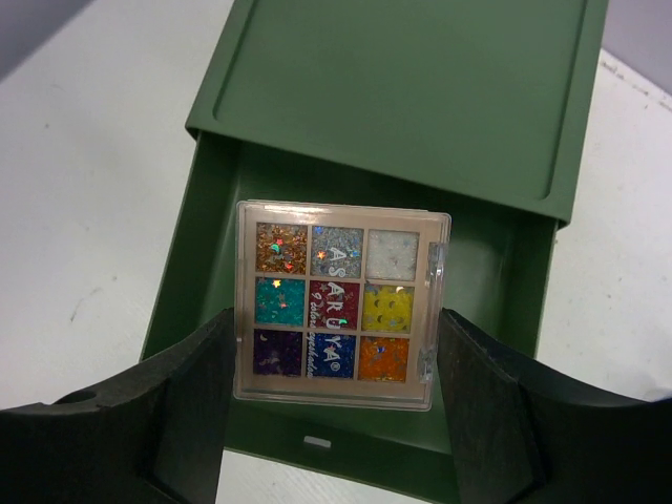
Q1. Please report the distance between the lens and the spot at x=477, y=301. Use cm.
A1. Somewhere near 24.3 cm.

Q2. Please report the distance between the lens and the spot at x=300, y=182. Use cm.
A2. Somewhere near 25.6 cm.

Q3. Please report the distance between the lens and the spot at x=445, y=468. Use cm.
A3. Somewhere near 21.9 cm.

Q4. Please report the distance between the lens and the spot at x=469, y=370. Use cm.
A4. Somewhere near 9.8 cm.

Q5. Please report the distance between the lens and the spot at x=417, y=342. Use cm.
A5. Somewhere near 13.8 cm.

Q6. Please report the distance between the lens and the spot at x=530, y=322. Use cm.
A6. Somewhere near 20.0 cm.

